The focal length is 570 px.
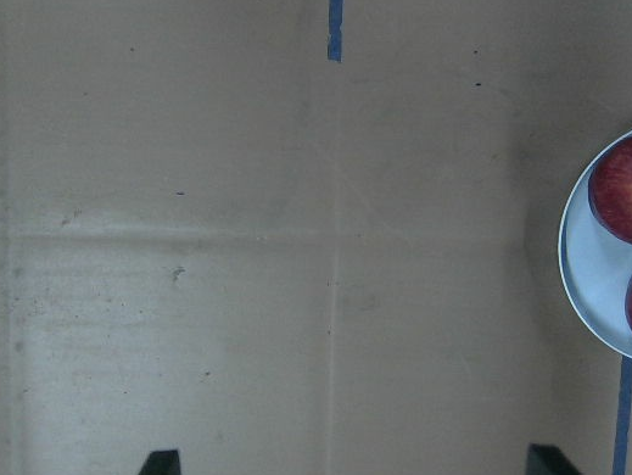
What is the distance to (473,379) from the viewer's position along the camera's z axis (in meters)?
0.440

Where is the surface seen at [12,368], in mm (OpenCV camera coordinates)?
(-238, 103, 436)

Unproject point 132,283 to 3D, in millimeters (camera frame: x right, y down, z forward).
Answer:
(-142, 35, 435)

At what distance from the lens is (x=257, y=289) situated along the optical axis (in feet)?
1.431

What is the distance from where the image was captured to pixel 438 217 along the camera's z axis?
434 millimetres

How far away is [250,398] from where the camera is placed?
17.33 inches

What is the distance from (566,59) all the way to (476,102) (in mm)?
74

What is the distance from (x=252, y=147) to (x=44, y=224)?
0.560 feet

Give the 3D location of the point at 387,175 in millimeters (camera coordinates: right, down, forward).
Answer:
(54, -47, 432)

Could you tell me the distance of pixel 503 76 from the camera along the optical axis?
429mm

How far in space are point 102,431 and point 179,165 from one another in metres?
0.219

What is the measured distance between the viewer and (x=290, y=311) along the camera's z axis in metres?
0.437

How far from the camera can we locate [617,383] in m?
0.441

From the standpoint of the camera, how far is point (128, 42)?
0.426 metres

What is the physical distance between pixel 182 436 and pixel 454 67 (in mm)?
354

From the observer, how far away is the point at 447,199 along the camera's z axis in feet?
1.421

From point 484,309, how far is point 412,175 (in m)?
0.118

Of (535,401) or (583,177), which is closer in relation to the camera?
(583,177)

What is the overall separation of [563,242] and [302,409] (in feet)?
0.773
